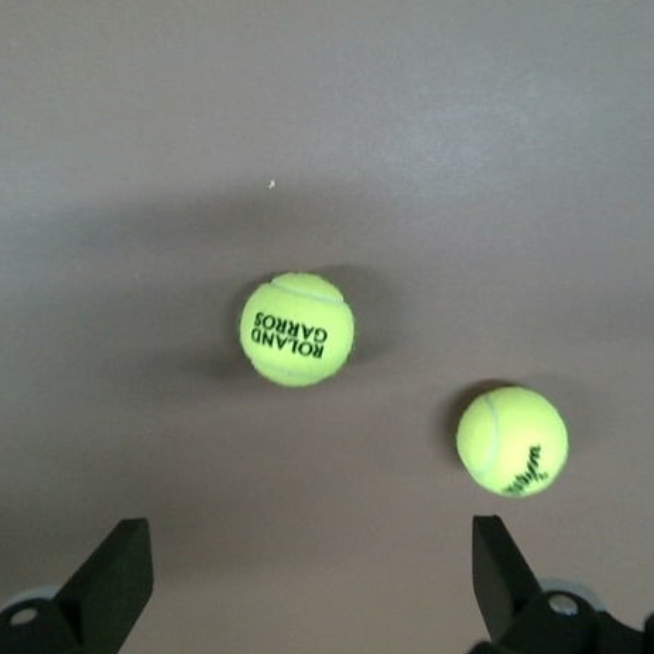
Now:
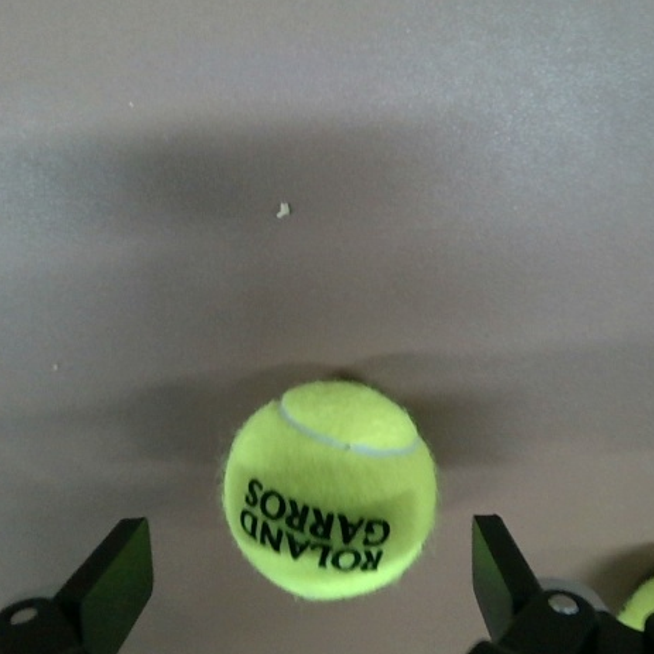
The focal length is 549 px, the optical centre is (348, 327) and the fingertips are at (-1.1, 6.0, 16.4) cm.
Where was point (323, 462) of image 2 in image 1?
[293, 300]
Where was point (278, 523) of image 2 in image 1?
[272, 330]
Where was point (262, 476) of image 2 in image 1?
[263, 310]
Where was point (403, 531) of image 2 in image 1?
[335, 339]
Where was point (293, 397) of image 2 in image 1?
[278, 278]
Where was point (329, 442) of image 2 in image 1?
[296, 292]
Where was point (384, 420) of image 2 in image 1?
[325, 286]
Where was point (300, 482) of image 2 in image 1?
[282, 310]
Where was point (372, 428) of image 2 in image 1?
[318, 289]
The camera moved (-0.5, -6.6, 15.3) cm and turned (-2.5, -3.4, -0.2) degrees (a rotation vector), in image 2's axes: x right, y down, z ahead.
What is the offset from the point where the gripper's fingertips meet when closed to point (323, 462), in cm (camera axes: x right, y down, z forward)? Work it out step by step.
Same point in image 1: (293, 300)
Lens distortion: small
Without the rotation = (293, 300) rotated by (2.5, 3.4, 0.2) degrees = (326, 276)
Shift in y = 276 - 462 = -186 px
Pixels from centre = 276 - 327 = -51 px
Depth = (focal length * move down - pixels from centre * move ahead) / shift = (549 * (-6.6) - (-51) * 15.3) / (-186) = (-3623.4 - (-780.3)) / (-186) = -2843.1 / (-186) = 15.3 cm
Right of the camera = (x - centre x) * depth / focal length = (323 - 348) * 15.3 / 549 = -0.7 cm
Down from the camera = (y - centre y) * depth / focal length = (462 - 327) * 15.3 / 549 = 3.8 cm
From the fingertips = (right, down, depth) - fingertips = (-0.7, 3.8, 15.3) - (-1.1, 6.0, 16.4) = (0.4, -2.2, -1.1) cm
Between the fingers? no
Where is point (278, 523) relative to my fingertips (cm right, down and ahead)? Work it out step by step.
Same point in image 1: (272, 330)
Lens distortion: small
Without the rotation = (272, 330) rotated by (2.5, 3.4, 0.2) degrees = (305, 306)
Shift in y = 306 - 523 = -217 px
Pixels from centre = 306 - 327 = -21 px
Depth = (focal length * move down - pixels from centre * move ahead) / shift = (549 * (-6.6) - (-21) * 15.3) / (-217) = (-3623.4 - (-321.3)) / (-217) = -3302.1 / (-217) = 15.2 cm
Right of the camera = (x - centre x) * depth / focal length = (278 - 348) * 15.2 / 549 = -1.9 cm
Down from the camera = (y - centre y) * depth / focal length = (523 - 327) * 15.2 / 549 = 5.4 cm
From the fingertips = (right, down, depth) - fingertips = (-1.9, 5.4, 15.2) - (-1.1, 6.0, 16.4) = (-0.8, -0.6, -1.2) cm
Between the fingers? yes
